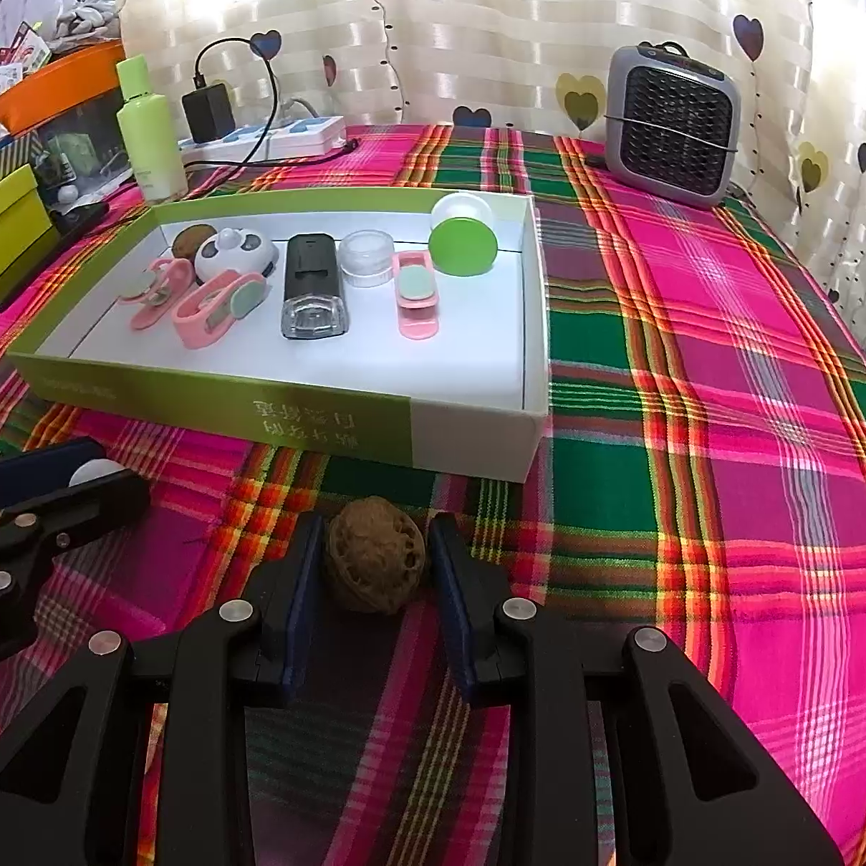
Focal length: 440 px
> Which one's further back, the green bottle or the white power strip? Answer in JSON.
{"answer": "white power strip"}
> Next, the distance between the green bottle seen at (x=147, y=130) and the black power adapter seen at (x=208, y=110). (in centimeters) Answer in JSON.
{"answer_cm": 11.7}
